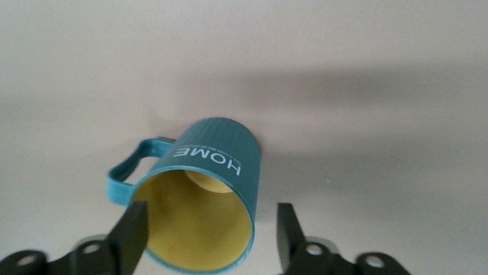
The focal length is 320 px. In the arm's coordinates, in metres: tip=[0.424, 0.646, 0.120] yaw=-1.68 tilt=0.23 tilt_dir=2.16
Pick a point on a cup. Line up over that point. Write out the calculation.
Cup: at (209, 186)
Spot straight below the gripper: (245, 135)
Offset right in the picture ~ -0.032 m
Offset up in the picture ~ -0.048 m
Picture right, in the arm's axes = (cos(yaw), sin(yaw)) = (cos(-1.68), sin(-1.68)) = (-0.109, -0.994)
Picture up, in the arm's axes = (-sin(yaw), cos(yaw)) = (0.994, -0.109)
Move = offset right * picture right + offset up * picture up = -0.032 * (-0.109, -0.994) + (-0.048) * (0.994, -0.109) = (-0.044, 0.037) m
Goal = tip + move = (0.424, 0.646) + (-0.044, 0.037) = (0.380, 0.683) m
Distance to move = sqrt((-0.044)**2 + 0.037**2) = 0.057 m
Lined up before the move (within 0.02 m)? 0.057 >= 0.02, so no
